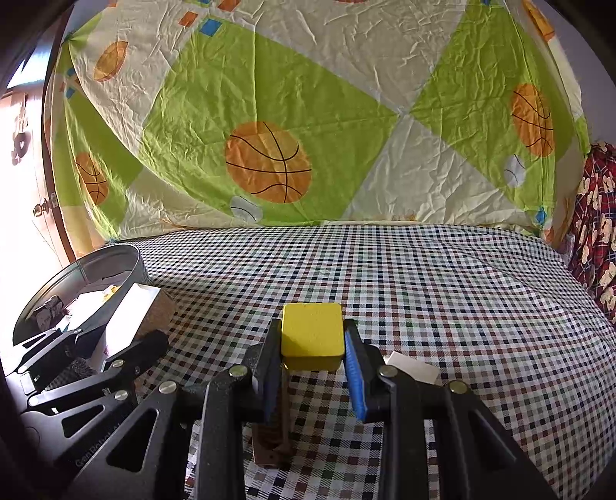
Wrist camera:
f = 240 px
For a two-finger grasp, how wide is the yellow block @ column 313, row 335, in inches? 1.1 in
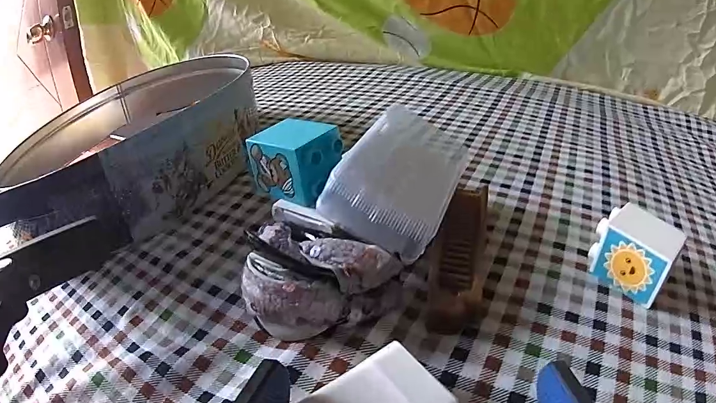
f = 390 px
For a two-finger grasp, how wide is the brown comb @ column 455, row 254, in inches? 0.9 in
